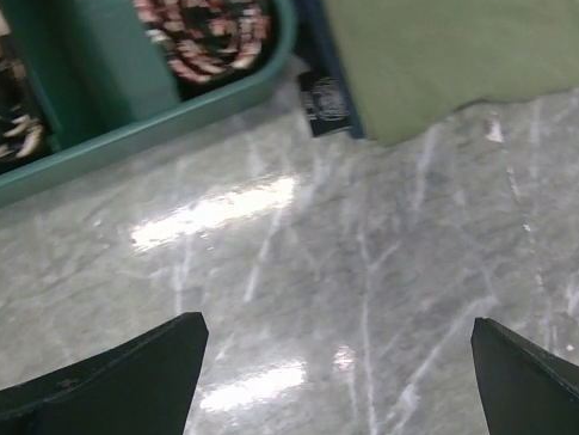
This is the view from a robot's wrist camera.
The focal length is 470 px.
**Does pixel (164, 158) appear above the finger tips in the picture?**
yes

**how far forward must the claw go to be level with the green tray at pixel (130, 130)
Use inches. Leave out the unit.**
4

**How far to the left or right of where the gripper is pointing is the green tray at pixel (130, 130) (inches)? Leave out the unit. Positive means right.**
-4

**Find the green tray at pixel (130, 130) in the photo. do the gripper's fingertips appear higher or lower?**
lower

